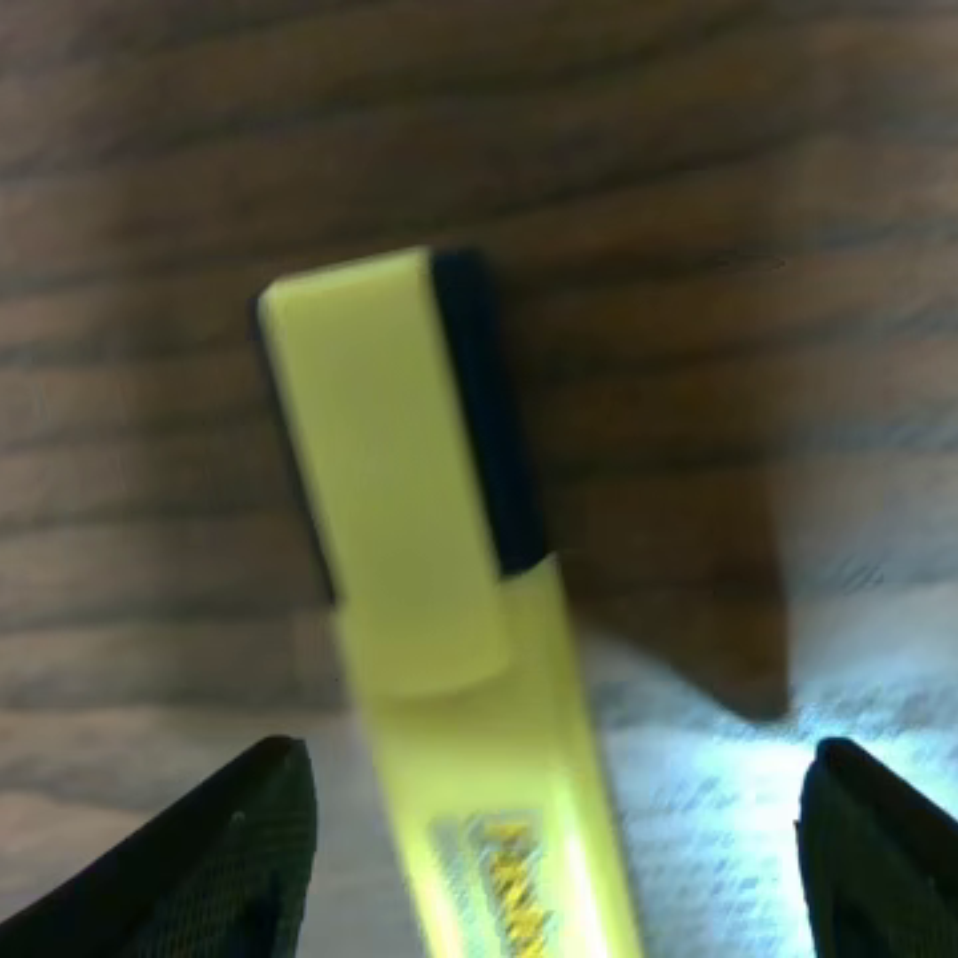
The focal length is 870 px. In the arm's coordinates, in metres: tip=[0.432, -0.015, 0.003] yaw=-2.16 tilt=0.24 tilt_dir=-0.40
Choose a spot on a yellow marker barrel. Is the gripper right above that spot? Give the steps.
Yellow marker barrel: at (373, 323)
Spot straight below the gripper: (538, 785)
Offset right in the picture: about -0.015 m
Offset up in the picture: about 0.050 m
Picture right, in the arm's axes = (cos(yaw), sin(yaw)) = (cos(-2.16), sin(-2.16)) = (-0.556, -0.831)
Picture up, in the arm's axes = (-sin(yaw), cos(yaw)) = (0.831, -0.556)
Move = offset right * picture right + offset up * picture up = -0.015 * (-0.556, -0.831) + 0.050 * (0.831, -0.556) = (0.050, -0.015) m
Target = tip + move = (0.432, -0.015) + (0.050, -0.015) = (0.482, -0.030) m
Length of the move = sqrt(0.050^2 + (-0.015)^2) = 0.052 m
Lined up (within 0.02 m)? 0.052 >= 0.02, so no
